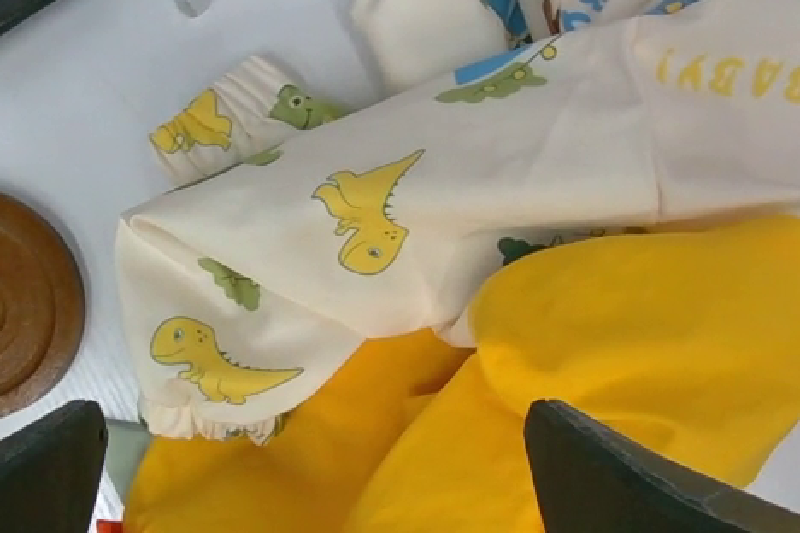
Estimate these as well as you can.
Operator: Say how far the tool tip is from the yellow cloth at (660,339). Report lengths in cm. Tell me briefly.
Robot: The yellow cloth at (660,339) is 13.6 cm away.
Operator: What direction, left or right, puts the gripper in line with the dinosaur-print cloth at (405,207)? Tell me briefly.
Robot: Right, no doubt.
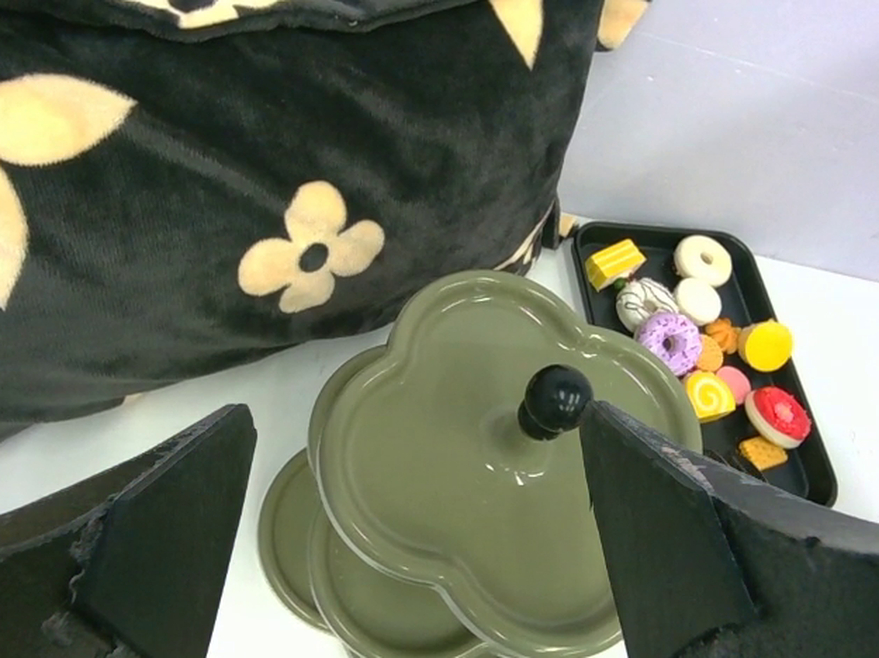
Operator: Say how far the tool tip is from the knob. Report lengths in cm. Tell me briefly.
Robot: The knob is 12.1 cm away.
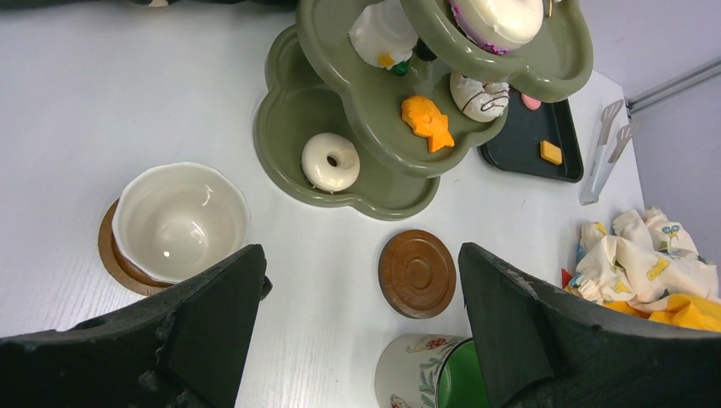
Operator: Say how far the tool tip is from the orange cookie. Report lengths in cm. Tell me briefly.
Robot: The orange cookie is 21.9 cm away.
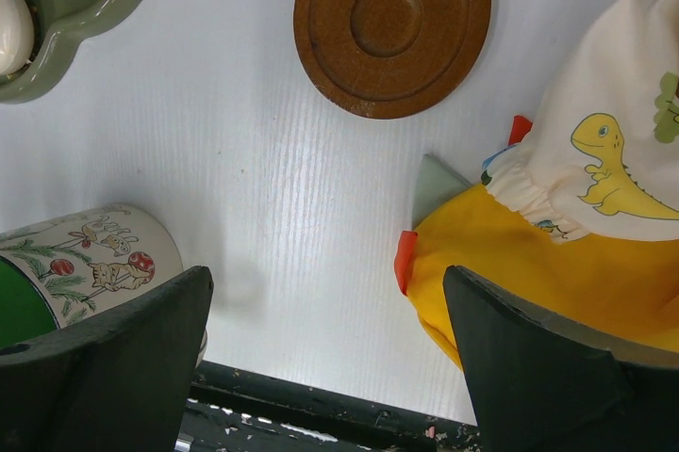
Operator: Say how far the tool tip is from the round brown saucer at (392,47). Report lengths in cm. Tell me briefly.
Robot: The round brown saucer at (392,47) is 15.0 cm away.
